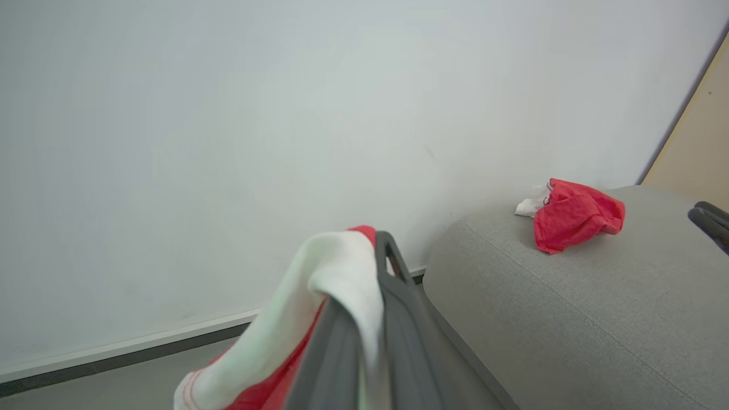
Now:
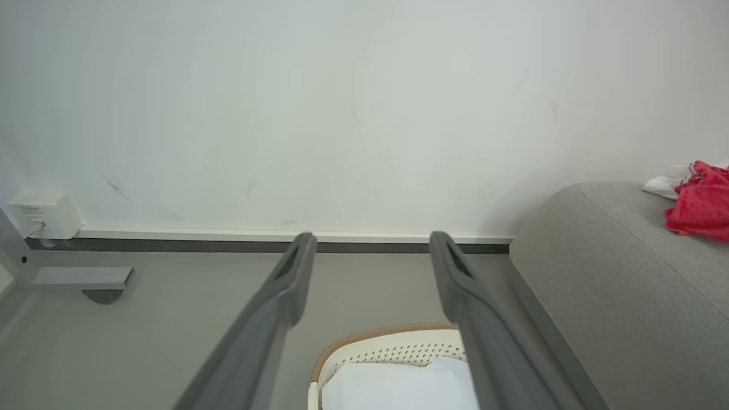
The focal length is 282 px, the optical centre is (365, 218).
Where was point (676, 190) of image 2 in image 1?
[538, 211]
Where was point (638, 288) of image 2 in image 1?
[529, 311]
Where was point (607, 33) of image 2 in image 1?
[459, 87]
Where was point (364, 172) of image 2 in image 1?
[263, 246]
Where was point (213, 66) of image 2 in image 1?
[50, 174]
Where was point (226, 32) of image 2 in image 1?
[59, 136]
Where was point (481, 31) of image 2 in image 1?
[348, 100]
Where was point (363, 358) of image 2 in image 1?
out of view
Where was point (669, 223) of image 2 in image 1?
[538, 243]
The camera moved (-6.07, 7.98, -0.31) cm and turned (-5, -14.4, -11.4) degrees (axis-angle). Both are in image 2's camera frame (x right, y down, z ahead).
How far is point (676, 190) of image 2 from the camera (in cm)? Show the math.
In image 1: (538, 211)
Lens distortion: too large to triangulate
Depth by eye ≈ 48.5 cm
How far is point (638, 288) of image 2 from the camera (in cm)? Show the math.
In image 1: (529, 311)
Lens distortion: too large to triangulate
Depth by eye ≈ 42.2 cm
